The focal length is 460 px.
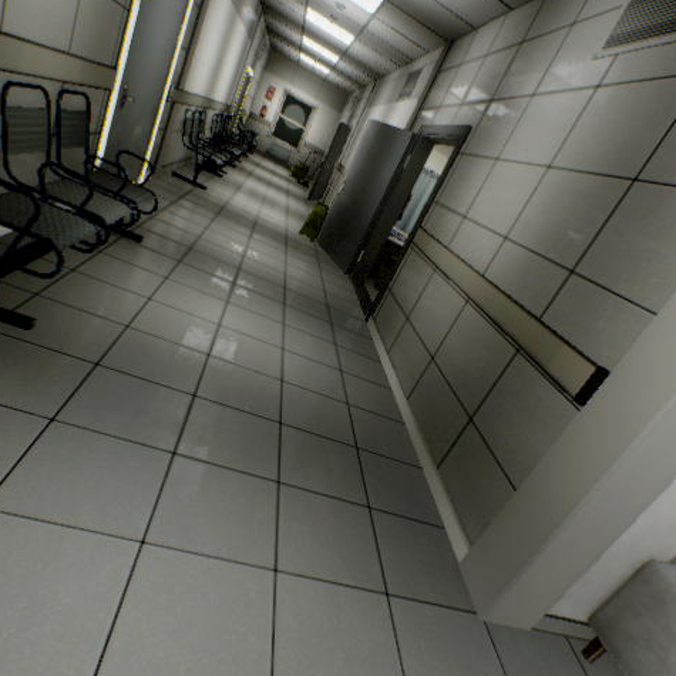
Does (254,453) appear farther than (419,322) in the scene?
No

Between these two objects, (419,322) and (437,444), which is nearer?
(437,444)

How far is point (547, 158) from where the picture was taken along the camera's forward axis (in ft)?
9.69

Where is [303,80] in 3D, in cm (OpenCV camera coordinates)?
(-118, -913, 1695)

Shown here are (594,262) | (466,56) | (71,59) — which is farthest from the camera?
(466,56)

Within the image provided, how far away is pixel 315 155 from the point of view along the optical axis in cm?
1797

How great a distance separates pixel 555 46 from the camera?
3441 mm

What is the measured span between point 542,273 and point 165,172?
6410mm

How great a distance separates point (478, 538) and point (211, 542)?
1265 millimetres

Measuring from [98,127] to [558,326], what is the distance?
4.10 meters

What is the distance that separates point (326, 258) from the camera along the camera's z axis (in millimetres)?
7172

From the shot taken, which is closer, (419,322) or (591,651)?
(591,651)

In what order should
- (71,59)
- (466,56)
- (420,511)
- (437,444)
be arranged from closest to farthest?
(420,511)
(437,444)
(71,59)
(466,56)

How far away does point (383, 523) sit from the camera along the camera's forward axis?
2251mm

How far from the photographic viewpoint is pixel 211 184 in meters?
8.15

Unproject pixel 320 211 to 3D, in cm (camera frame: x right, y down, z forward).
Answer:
(-27, -207, 772)

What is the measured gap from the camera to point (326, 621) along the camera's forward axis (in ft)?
5.34

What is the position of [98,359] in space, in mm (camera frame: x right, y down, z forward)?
(-1244, 120, 2433)

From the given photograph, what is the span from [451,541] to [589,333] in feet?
4.16

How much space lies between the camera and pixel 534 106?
3.40 m

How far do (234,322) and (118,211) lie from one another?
106cm

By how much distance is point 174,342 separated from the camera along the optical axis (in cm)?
292

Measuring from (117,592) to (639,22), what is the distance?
12.1 feet
